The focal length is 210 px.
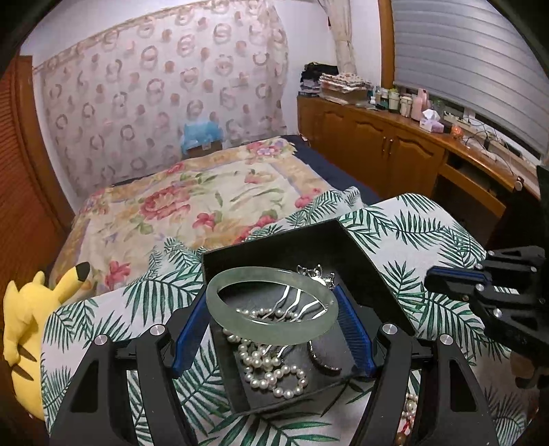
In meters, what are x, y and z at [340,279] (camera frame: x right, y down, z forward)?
(0.066, 0.045, 0.201)

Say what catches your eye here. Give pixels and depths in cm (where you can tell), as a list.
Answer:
- pale green jade bangle (241, 325)
- wooden cabinet (395, 144): 105.8 cm
- cloth (344, 407): 11.9 cm
- yellow plush toy (27, 319)
- white pearl strand (271, 372)
- open black box (346, 236): 17.9 cm

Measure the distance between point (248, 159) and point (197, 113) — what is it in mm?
930

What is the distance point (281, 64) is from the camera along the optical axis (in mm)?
1484

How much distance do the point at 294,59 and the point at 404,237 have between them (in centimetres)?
208.5

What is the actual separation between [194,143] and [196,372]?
1816 mm

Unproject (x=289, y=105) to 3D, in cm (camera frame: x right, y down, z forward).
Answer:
(15.2, -127.7, 181.9)

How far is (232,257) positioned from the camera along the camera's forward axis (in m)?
0.18

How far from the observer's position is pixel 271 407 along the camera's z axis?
8.6 centimetres

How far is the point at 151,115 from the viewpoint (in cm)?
135.2

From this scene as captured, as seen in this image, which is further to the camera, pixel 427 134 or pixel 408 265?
pixel 427 134

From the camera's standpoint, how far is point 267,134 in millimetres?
1875

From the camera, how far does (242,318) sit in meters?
0.08

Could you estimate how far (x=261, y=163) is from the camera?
107.6 centimetres

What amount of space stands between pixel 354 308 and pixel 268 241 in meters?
0.10

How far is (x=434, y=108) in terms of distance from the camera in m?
0.91

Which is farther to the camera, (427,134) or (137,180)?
(137,180)

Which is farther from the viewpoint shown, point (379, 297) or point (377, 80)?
point (377, 80)
